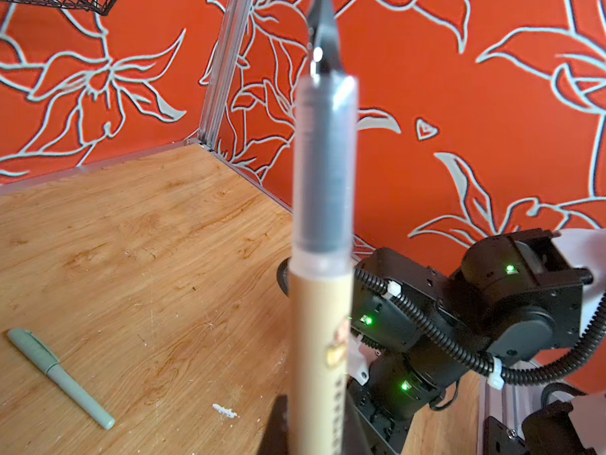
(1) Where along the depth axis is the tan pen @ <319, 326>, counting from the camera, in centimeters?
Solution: 6.2 centimeters
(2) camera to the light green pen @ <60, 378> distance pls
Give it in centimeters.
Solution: 33.2 centimeters
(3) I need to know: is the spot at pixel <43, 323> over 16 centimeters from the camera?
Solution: yes
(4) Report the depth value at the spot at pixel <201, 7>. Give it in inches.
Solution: 24.5 inches
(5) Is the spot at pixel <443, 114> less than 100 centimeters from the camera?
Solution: yes
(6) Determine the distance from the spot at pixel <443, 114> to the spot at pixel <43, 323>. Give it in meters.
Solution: 0.638 meters
